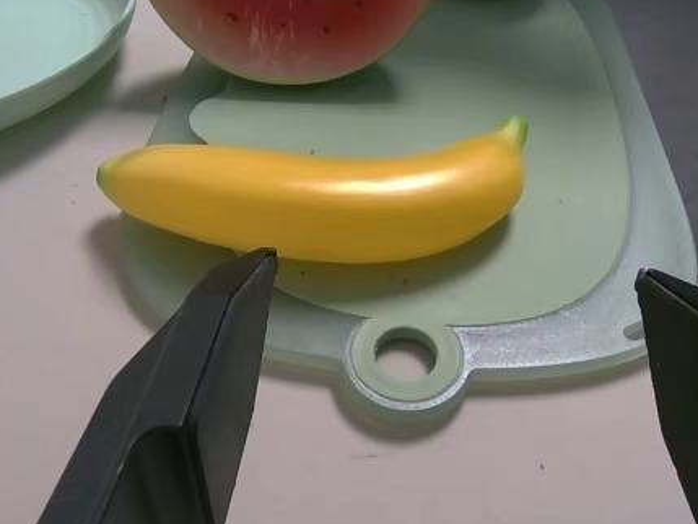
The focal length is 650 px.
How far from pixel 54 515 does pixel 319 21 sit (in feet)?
0.72

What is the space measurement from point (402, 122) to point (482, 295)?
10.0 centimetres

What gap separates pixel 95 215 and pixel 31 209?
0.03m

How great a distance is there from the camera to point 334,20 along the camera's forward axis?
253 millimetres

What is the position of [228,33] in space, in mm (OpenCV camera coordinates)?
(-47, -91, 257)

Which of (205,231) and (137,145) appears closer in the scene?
(205,231)

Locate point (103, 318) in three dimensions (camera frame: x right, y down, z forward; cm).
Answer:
(-7.9, 1.8, 21.6)

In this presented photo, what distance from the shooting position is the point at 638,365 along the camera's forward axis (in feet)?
0.64

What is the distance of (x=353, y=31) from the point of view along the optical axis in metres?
0.26

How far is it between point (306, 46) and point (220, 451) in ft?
0.66

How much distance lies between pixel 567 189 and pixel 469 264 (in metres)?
0.06

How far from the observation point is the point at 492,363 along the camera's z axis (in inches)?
7.42

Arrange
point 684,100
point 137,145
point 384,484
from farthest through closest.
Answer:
point 684,100 > point 137,145 > point 384,484

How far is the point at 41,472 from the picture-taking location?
0.18 meters

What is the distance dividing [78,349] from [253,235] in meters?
0.07

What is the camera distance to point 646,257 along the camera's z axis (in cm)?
21.6

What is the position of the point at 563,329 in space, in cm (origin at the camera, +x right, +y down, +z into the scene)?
(6.7, 2.1, 19.7)

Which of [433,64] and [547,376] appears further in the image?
[433,64]

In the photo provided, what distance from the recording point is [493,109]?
278 millimetres

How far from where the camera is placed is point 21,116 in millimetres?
257

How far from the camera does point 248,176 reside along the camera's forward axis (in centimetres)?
20.0

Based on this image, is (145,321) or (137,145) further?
(137,145)

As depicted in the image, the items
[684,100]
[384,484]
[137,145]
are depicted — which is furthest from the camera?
[684,100]
